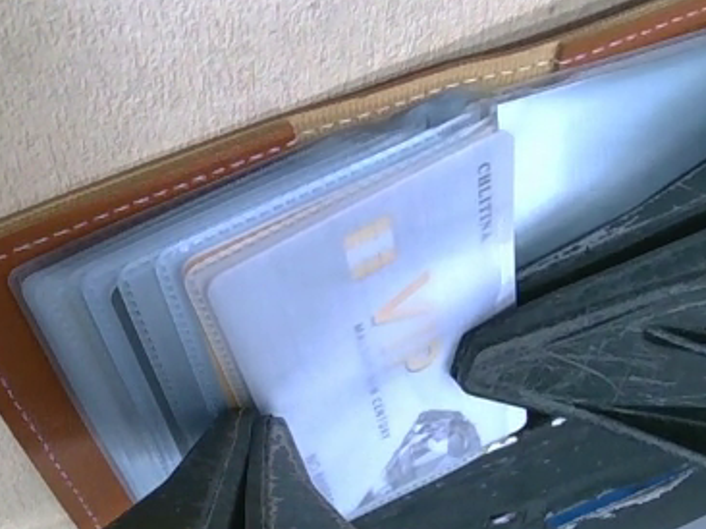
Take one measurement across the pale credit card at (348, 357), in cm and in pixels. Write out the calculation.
Actual span ≈ 5.3 cm
Endpoints: (255, 400), (514, 282)
Apparent span = √((514 - 255)² + (400 - 282)²) = 285 px
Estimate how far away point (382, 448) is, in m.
0.170
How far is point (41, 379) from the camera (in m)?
0.131
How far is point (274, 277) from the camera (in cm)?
12.7
